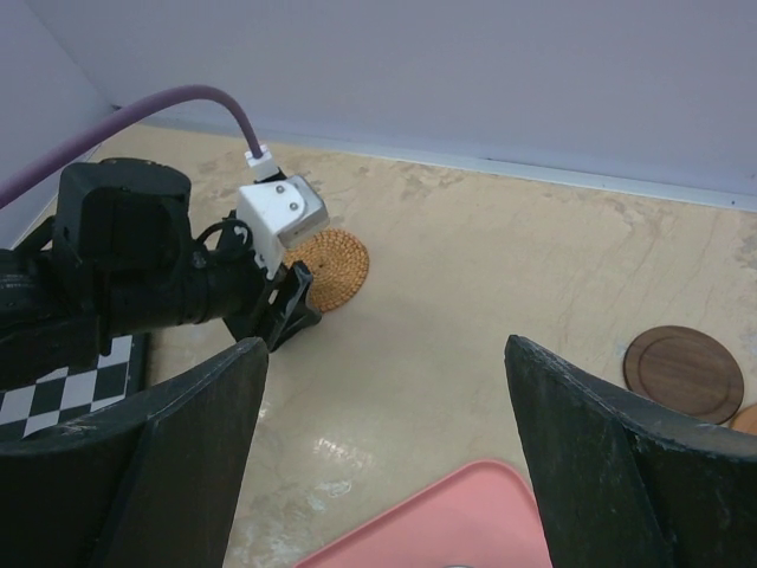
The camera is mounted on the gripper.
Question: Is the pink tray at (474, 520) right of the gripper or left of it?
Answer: right

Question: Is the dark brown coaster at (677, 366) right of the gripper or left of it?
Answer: right

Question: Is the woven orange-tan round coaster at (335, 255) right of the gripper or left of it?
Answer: left

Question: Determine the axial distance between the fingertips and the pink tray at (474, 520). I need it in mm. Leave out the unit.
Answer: 13

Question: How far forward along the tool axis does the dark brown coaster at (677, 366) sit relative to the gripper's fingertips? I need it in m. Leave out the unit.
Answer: 0.120

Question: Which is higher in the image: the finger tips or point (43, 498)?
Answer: the finger tips

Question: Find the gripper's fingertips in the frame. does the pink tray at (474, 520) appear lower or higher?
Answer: lower

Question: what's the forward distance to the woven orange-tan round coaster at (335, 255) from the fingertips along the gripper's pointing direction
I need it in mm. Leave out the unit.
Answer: 281

